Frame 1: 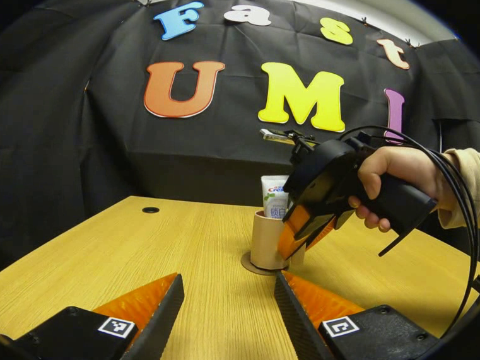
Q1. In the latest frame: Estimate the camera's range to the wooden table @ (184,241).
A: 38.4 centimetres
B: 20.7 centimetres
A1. A

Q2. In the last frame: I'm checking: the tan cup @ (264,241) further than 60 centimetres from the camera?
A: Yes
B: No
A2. B

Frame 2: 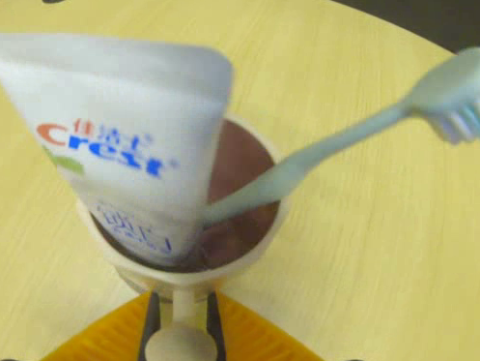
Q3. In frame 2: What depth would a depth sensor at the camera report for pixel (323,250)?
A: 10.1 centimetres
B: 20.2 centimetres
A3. B

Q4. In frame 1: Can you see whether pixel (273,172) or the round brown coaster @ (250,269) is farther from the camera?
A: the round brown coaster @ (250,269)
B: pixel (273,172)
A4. B

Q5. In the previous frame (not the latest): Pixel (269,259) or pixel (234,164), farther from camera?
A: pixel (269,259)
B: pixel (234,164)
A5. B

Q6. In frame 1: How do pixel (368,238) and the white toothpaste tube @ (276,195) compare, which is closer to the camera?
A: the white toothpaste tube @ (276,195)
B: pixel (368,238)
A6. A

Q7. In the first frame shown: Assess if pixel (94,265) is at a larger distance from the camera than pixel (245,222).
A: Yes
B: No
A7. B

